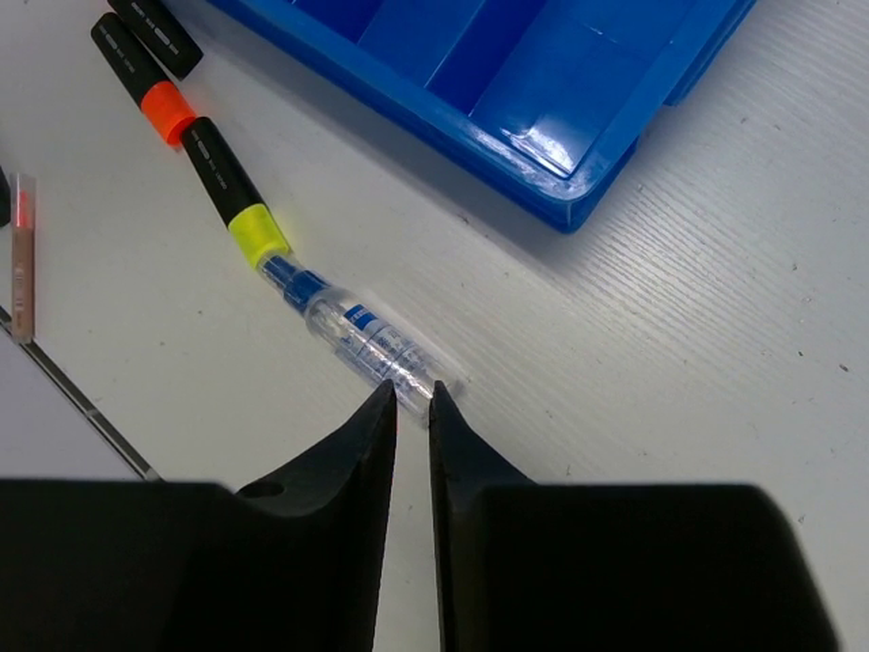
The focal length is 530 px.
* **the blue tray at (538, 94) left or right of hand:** right
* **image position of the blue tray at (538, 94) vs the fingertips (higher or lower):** higher
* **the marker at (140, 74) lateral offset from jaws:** 0.183 metres to the left
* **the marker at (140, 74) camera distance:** 0.334 metres
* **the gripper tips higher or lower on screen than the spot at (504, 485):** higher
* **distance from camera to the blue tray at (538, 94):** 0.279 metres
